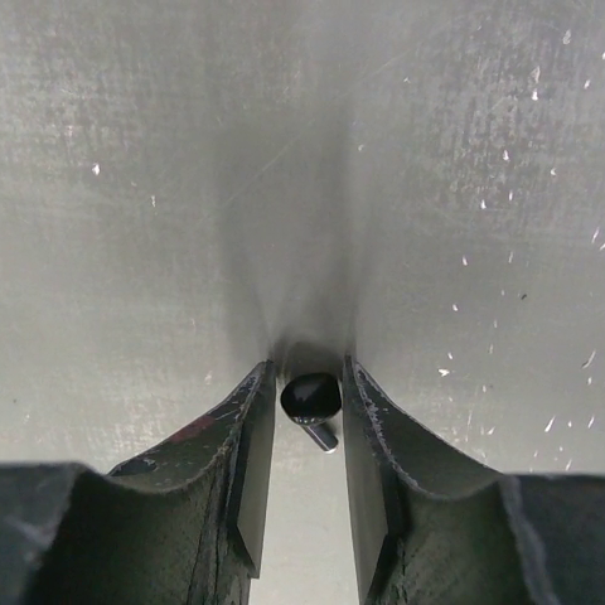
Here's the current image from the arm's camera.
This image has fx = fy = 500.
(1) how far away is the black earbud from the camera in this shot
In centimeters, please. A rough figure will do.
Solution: 15
